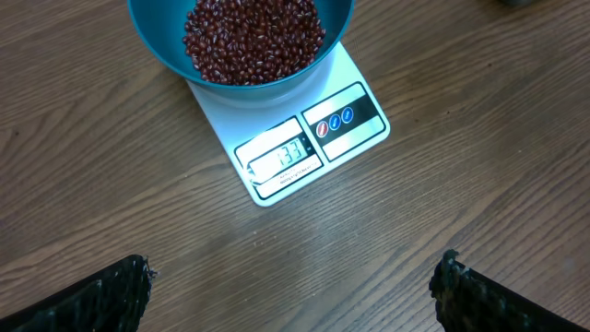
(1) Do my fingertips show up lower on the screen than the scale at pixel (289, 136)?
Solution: yes
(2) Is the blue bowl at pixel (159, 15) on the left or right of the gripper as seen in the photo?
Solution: left
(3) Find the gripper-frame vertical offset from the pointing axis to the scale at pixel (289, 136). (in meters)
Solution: down 0.028 m
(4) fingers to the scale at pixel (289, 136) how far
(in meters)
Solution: about 0.201 m
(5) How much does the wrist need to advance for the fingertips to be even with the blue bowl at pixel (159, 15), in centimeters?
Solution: about 20.5 cm
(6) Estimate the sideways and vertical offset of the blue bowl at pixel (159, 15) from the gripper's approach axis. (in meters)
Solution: left 0.113 m and up 0.077 m
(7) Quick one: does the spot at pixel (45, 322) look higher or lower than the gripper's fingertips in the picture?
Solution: lower
